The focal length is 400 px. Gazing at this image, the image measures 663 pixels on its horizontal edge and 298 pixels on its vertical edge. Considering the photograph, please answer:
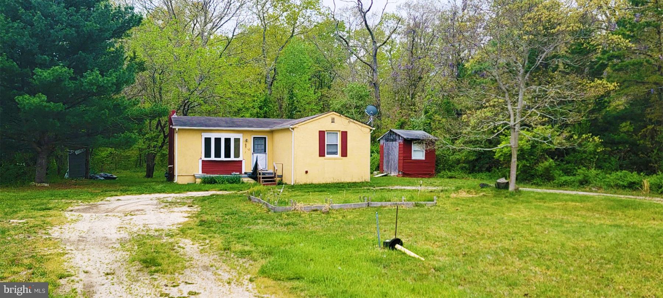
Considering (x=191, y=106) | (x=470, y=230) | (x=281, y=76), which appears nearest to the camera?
(x=470, y=230)

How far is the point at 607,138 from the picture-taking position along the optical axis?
56.6 feet

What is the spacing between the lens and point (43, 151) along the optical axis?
1547 centimetres

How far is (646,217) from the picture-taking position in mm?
9047

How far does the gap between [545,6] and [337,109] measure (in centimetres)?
1630

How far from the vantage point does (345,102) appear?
27156 millimetres

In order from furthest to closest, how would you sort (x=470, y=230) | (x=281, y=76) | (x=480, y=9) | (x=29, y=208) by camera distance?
1. (x=281, y=76)
2. (x=480, y=9)
3. (x=29, y=208)
4. (x=470, y=230)

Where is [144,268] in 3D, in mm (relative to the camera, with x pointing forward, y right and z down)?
(5180, -2416, 1540)

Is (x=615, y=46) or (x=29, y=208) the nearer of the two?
(x=29, y=208)

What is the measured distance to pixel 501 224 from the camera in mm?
8117

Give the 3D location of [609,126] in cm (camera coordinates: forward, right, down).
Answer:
(1748, 1211, -97)

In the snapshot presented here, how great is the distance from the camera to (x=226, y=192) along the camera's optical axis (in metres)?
14.0

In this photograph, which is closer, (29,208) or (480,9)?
(29,208)

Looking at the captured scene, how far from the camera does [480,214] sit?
9.38 metres

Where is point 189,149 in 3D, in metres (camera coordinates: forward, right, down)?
(17.12, -6.08, 0.02)

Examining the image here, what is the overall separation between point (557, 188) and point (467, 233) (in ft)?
33.8

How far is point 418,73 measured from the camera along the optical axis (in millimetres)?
27562

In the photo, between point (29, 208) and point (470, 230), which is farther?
point (29, 208)

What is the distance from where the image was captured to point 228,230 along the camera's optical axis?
24.3ft

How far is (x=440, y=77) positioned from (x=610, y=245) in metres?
20.5

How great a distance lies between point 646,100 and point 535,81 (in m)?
4.47

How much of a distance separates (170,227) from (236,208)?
2339mm

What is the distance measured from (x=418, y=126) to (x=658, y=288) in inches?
807
